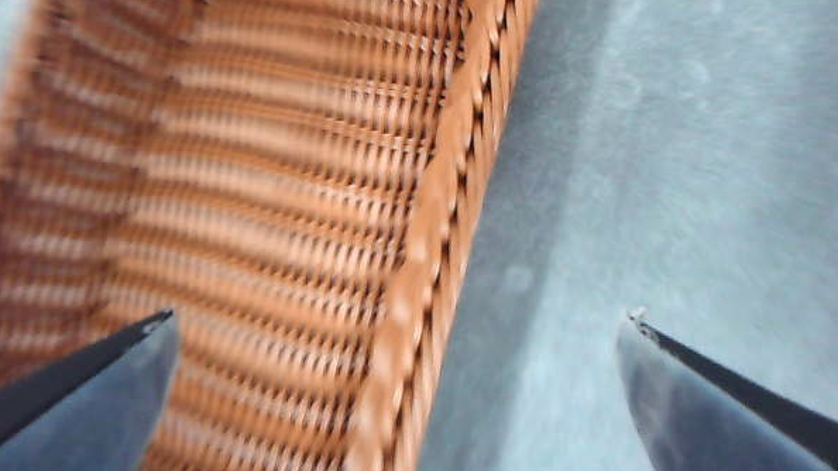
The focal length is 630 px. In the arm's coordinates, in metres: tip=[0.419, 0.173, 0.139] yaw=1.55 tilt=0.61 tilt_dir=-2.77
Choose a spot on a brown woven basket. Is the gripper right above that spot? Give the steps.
Brown woven basket: pixel (257, 95)
Spot straight below the gripper: (487, 327)
Gap right in the picture ≈ -0.099 m
Gap up in the picture ≈ 0.099 m
Picture right, in the arm's axes = (cos(yaw), sin(yaw)) = (cos(1.55), sin(1.55)) = (0.021, 1.000)
Picture up, in the arm's axes = (-sin(yaw), cos(yaw)) = (-1.000, 0.021)
Move = gap right × picture right + gap up × picture up = -0.099 × (0.021, 1.000) + 0.099 × (-1.000, 0.021) = (-0.101, -0.097) m
Target = tip + move = (0.419, 0.173) + (-0.101, -0.097) = (0.318, 0.076) m
Length of the move = √((-0.101)² + (-0.097)²) = 0.140 m
Lined up (within 0.02 m)? 0.140 ≥ 0.02, so no
